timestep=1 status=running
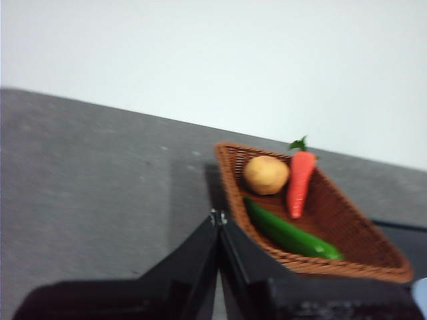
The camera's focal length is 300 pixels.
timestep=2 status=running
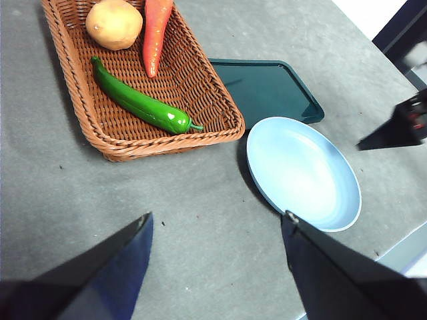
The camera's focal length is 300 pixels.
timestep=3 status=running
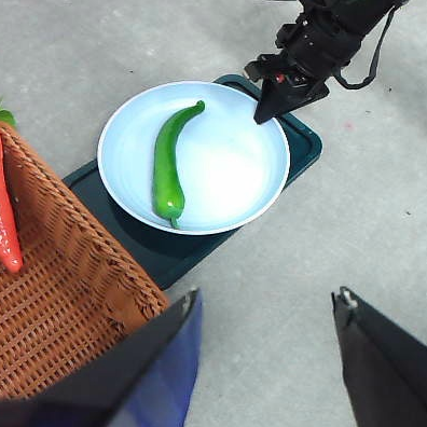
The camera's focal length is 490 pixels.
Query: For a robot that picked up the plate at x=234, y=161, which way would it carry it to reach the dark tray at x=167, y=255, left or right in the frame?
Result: left
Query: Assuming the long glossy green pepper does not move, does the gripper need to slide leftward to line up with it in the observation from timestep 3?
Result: Yes.
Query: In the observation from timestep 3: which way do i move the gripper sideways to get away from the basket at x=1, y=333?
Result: right
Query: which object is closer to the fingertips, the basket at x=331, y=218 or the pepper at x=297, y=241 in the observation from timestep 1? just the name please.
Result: pepper
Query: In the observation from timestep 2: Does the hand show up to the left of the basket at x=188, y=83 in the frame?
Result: No.
